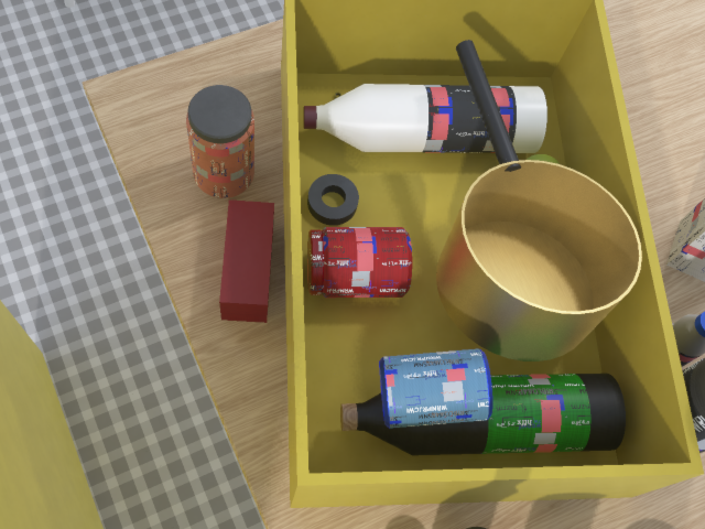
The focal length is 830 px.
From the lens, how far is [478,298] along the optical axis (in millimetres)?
881

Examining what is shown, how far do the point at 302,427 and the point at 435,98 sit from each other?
479mm

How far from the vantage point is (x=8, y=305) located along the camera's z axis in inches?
76.41

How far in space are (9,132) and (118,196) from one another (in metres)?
0.343

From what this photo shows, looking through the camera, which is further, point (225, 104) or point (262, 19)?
point (262, 19)

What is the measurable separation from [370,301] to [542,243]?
224 millimetres

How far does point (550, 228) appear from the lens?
1.027 metres

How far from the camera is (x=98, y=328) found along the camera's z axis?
194.3cm

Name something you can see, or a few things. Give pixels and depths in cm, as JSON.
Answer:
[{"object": "block", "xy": [247, 261], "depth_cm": 97.6}, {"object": "jar", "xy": [359, 261], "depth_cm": 96.6}]

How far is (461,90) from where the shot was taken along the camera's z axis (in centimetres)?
107.4

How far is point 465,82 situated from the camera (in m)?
1.185

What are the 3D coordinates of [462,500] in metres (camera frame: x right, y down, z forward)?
(0.124, 0.267, 0.938)

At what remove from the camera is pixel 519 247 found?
3.336 ft

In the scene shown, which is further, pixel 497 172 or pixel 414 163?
pixel 414 163

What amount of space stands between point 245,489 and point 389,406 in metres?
1.100

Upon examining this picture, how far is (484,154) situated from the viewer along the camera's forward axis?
1.140 metres

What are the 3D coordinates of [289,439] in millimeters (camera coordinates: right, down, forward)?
(-73, 200, 949)
